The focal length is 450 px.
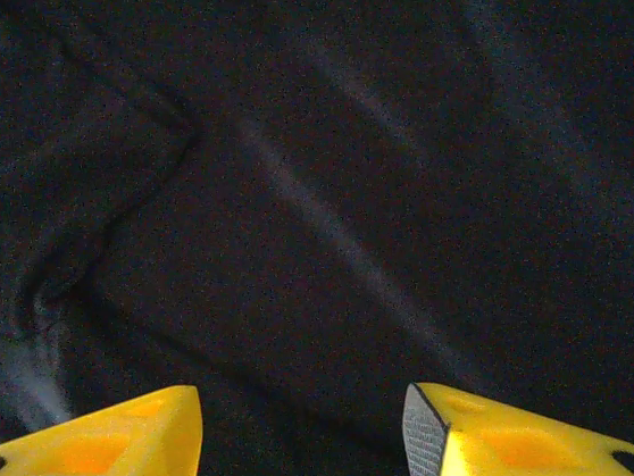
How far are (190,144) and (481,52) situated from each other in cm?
11.5

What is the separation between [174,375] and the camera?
18.0 centimetres

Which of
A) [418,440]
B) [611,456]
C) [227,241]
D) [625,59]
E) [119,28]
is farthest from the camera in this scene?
[119,28]

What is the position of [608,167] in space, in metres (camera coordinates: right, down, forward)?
(0.089, -0.022, 0.140)

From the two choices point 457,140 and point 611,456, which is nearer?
point 611,456

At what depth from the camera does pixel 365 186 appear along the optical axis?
0.526 ft

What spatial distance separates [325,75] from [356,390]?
11.5 centimetres

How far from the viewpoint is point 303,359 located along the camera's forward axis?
0.539 feet

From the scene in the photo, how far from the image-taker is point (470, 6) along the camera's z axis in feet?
0.503

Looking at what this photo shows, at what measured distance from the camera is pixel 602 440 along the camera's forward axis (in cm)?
6.7

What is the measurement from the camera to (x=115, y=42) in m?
0.198

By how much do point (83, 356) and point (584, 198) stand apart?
0.205 m

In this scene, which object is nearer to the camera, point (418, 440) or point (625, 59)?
point (418, 440)

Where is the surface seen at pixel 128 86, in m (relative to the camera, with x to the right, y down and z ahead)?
(-0.084, -0.068, 0.195)

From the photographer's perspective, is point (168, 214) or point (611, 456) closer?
point (611, 456)

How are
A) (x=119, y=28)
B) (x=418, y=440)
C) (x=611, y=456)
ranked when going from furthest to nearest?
(x=119, y=28), (x=418, y=440), (x=611, y=456)

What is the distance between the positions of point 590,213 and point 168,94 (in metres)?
0.164

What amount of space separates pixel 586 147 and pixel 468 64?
46 mm

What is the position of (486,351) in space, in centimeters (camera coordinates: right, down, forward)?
(5.5, 3.7, 14.7)

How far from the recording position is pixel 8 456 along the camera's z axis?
0.202ft

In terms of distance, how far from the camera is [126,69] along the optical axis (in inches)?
7.70

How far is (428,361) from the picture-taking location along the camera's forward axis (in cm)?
15.2

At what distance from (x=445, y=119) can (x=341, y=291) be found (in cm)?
6.9
